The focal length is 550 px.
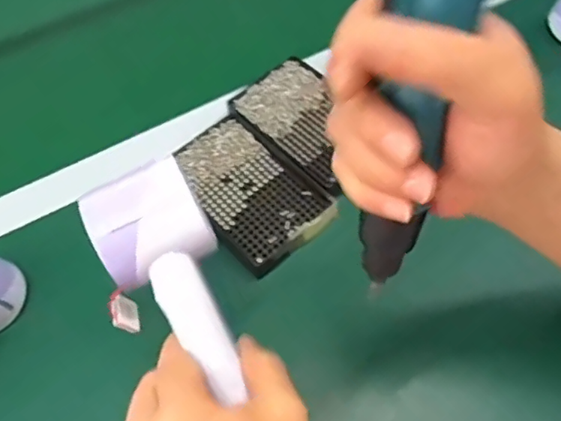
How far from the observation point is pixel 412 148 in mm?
221

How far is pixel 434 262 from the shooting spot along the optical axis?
1.725 ft

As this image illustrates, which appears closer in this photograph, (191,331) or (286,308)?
(191,331)

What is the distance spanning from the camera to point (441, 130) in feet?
0.763

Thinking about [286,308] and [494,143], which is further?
[286,308]

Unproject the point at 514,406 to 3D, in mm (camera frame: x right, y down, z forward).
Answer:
(222, 186, 516)

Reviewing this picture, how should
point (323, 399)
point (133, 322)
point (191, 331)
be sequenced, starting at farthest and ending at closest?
point (323, 399) > point (133, 322) > point (191, 331)

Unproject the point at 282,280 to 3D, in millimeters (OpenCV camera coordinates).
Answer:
(2, 68, 539)

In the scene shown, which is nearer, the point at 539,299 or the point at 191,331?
the point at 191,331

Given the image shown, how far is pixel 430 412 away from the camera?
0.537m

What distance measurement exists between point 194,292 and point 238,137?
217 millimetres

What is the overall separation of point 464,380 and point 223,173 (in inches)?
12.07

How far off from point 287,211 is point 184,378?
0.676ft

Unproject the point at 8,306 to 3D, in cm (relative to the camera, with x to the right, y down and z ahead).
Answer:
(-21.0, 7.4, 43.4)

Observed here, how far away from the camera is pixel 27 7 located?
860mm

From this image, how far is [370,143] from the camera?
0.230m

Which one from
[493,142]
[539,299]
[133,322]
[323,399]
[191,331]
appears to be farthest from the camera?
[323,399]

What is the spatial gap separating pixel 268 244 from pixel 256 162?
8.1 centimetres

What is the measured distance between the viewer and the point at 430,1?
206mm

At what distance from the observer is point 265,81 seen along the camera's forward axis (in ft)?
1.742

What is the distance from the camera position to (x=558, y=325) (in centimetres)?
48.9

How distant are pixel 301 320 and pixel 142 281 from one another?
257 mm

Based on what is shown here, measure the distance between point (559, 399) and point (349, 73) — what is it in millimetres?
435
